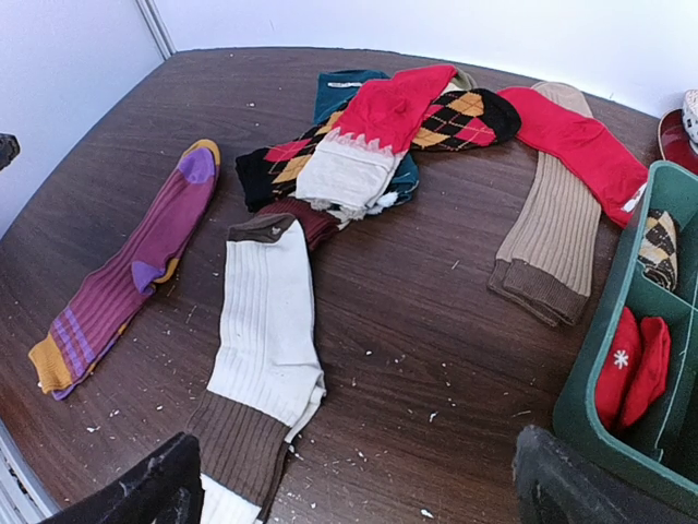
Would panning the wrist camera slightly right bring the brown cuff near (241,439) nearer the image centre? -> no
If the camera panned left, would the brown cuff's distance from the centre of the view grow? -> no
